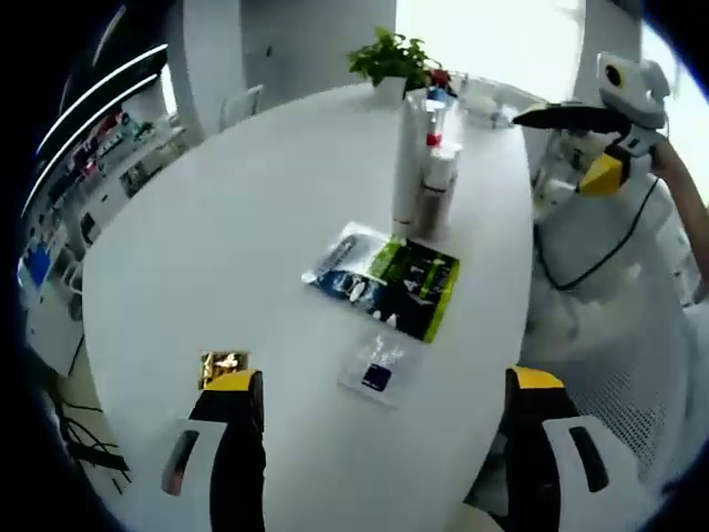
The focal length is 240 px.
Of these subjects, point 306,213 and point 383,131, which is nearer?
point 306,213

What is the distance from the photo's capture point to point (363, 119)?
654 mm

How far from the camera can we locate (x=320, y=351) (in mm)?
218

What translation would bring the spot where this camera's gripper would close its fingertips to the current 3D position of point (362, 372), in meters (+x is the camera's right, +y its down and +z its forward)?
(-0.011, 0.044, 0.082)

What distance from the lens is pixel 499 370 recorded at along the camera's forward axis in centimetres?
20.4

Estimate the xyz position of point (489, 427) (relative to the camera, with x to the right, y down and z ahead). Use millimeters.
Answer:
(106, 147, 169)

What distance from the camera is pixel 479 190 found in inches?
15.58

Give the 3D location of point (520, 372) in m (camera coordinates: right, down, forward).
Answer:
(0.069, 0.049, 0.091)

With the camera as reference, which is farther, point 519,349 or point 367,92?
point 367,92

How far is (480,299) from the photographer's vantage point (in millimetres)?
255

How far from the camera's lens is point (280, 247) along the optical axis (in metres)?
0.30

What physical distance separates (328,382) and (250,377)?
0.408 feet

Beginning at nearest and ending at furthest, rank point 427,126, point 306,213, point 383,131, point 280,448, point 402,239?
point 280,448, point 427,126, point 402,239, point 306,213, point 383,131

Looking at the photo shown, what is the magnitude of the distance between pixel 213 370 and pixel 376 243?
0.830 ft

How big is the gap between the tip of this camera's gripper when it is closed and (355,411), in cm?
9.7

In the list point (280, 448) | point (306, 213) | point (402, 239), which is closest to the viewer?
point (280, 448)

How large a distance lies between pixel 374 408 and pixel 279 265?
0.20 m

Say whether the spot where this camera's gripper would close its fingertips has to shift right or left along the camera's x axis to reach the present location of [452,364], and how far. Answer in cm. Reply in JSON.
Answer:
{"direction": "right", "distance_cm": 7.6}

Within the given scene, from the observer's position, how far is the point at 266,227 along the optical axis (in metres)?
0.33

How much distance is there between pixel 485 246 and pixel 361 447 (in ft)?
0.95

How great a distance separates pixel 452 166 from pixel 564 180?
2304mm

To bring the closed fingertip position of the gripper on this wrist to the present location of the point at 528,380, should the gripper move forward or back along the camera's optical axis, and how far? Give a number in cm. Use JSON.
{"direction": "back", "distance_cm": 4.3}

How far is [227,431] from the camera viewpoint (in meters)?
0.05

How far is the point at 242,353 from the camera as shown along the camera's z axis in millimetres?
210

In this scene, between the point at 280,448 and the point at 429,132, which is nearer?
the point at 280,448

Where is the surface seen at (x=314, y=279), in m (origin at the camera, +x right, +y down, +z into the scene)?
(-0.073, 0.009, 0.265)

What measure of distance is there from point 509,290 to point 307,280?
0.25m
